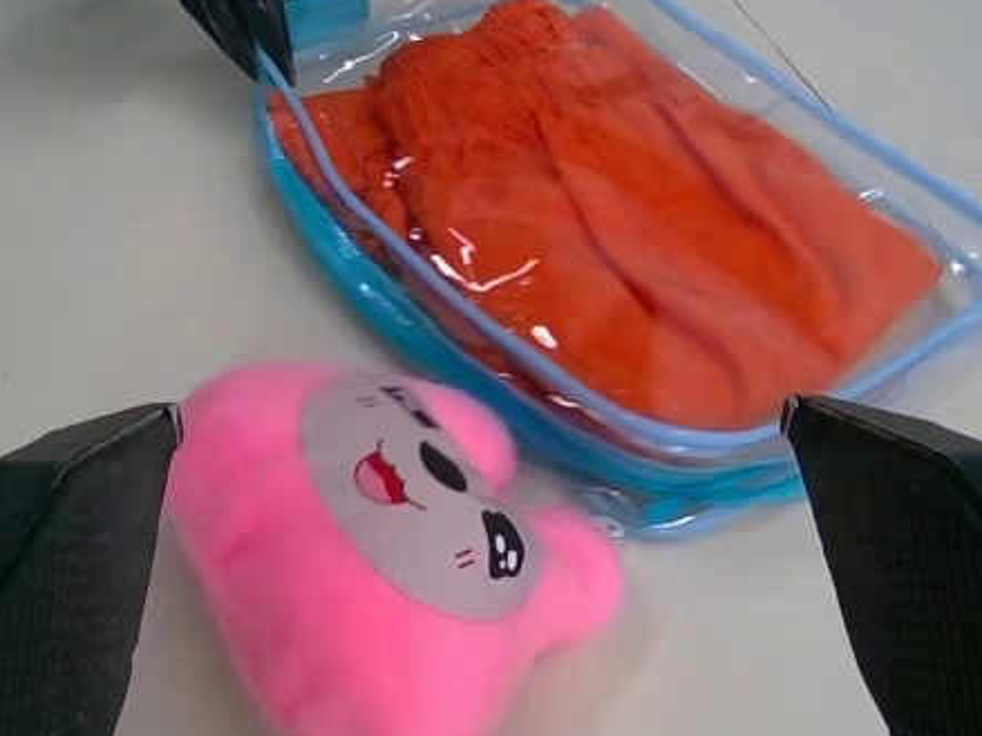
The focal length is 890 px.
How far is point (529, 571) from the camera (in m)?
0.182
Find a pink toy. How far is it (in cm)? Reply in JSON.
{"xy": [385, 598], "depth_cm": 16.3}
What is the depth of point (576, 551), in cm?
20.5
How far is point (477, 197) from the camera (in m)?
0.281
